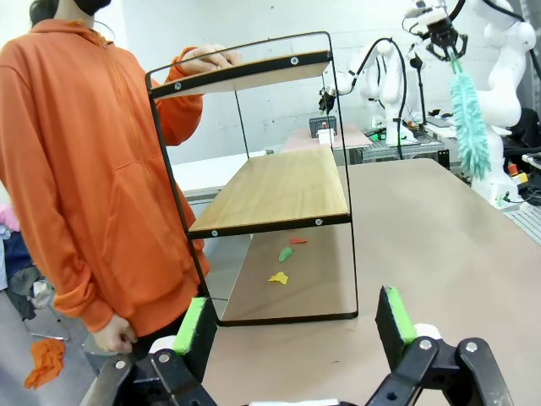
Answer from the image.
camera to the point at (469, 299) distance pls
In mm, please. Return JSON.
=> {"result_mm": 371}
How far does the camera sit from the point at (352, 363) (mm)? Return JSON.
=> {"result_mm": 326}
Of the point at (480, 381) and the point at (259, 380), which has the smaller depth? Return JSON.
=> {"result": "point at (480, 381)"}
What's the straight distance from the point at (308, 19) over to the point at (426, 319) (mm)? Return JSON.
=> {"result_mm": 3587}
What's the depth of the point at (308, 19) in this frame (mm)? Return JSON.
=> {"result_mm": 3080}
which is nearer, the point at (315, 11) or the point at (426, 319)
Return JSON.
=> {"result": "point at (426, 319)"}
